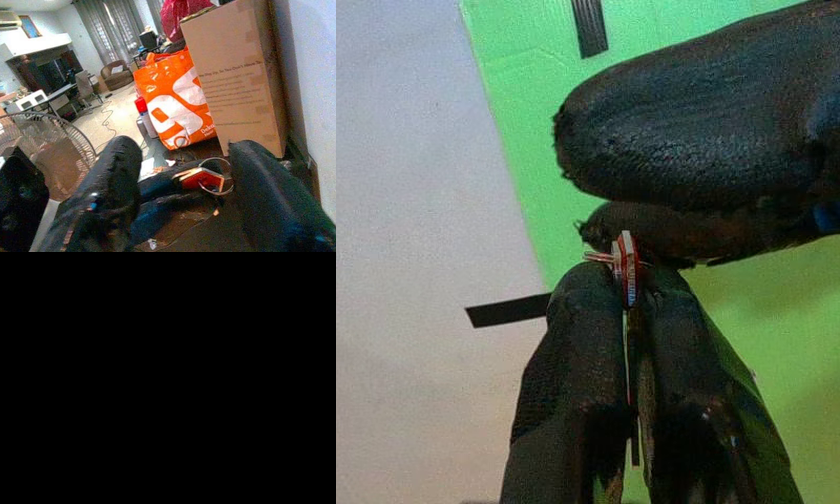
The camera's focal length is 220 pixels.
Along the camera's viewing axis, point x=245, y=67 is 48.5 centimetres out.
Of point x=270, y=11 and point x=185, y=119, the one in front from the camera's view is point x=270, y=11.
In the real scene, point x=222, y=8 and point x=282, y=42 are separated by 17.1 centimetres, point to point.
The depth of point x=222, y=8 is 45.9 centimetres.
